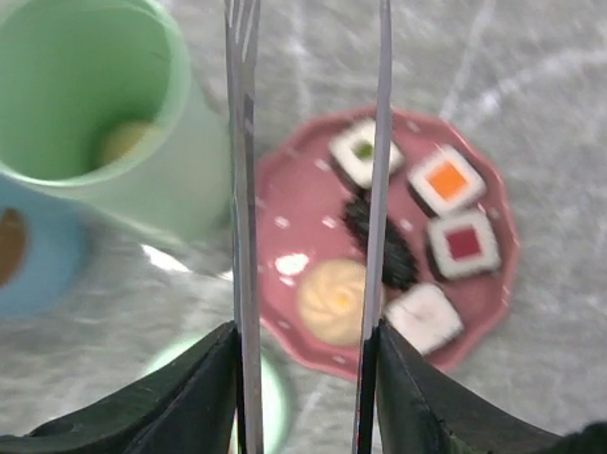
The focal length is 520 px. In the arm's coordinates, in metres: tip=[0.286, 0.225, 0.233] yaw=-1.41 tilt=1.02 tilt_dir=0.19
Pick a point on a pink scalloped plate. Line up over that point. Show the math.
Pink scalloped plate: at (301, 189)
Spot straight below the gripper: (331, 343)
Error right in the picture ≈ -0.023 m
Error up in the picture ≈ 0.111 m
Picture right, in the arm's axes = (cos(yaw), sin(yaw)) = (cos(-1.41), sin(-1.41)) = (0.160, -0.987)
Picture up, in the arm's axes = (-sin(yaw), cos(yaw)) = (0.987, 0.160)
Move = error right * picture right + error up * picture up = -0.023 * (0.160, -0.987) + 0.111 * (0.987, 0.160) = (0.106, 0.040) m
Target = tip + move = (0.286, 0.225) + (0.106, 0.040) = (0.392, 0.265) m
Length of the move = sqrt(0.106^2 + 0.040^2) = 0.113 m
Lined up before moving (within 0.02 m)? 0.113 >= 0.02, so no
